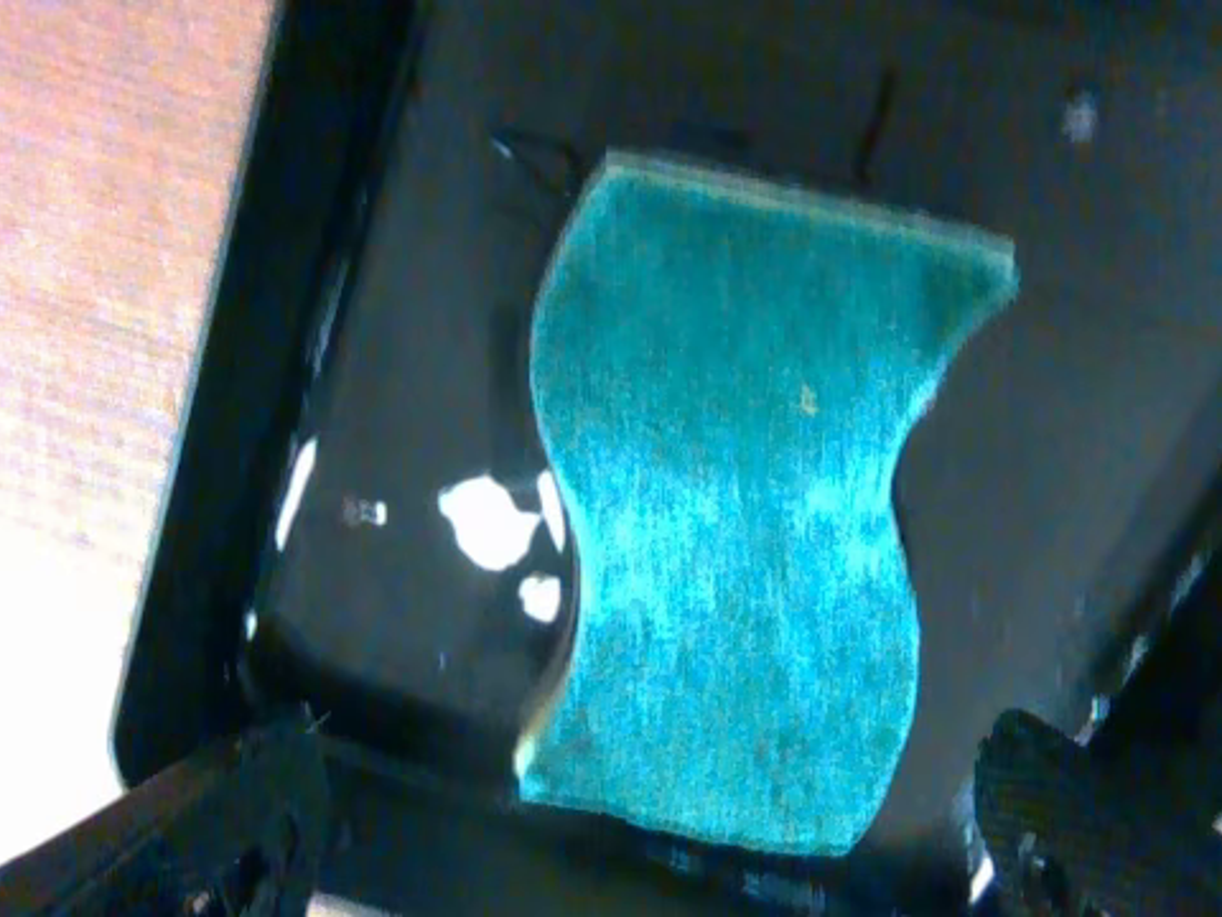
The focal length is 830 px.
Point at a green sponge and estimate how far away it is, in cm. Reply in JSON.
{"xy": [757, 309], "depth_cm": 15.1}
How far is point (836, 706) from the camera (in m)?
0.18
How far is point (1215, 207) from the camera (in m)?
0.15
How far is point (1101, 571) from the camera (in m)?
0.17
